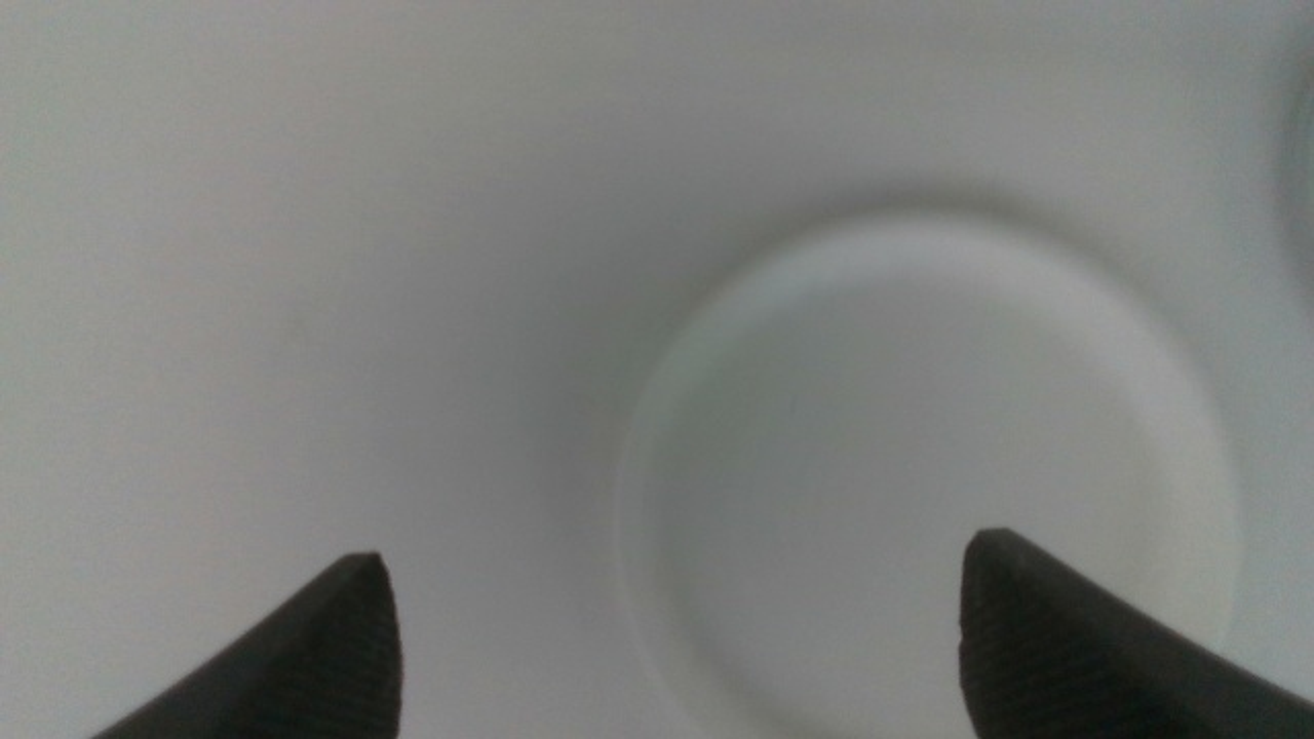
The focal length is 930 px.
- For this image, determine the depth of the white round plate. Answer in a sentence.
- Looking through the camera, the white round plate is about 28.2 cm away.
